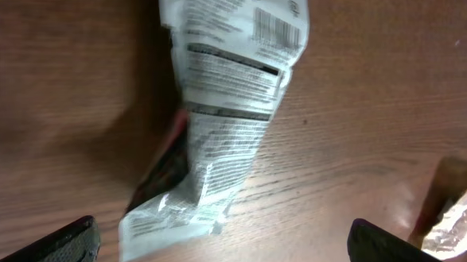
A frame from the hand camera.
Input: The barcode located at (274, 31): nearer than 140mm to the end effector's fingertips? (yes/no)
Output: Yes
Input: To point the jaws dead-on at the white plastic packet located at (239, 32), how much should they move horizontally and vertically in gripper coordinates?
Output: Right 0.007m, up 0.066m.
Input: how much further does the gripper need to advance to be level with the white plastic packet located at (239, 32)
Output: About 0.037m.
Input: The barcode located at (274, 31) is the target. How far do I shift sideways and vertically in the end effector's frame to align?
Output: Right 0.022m, up 0.066m.
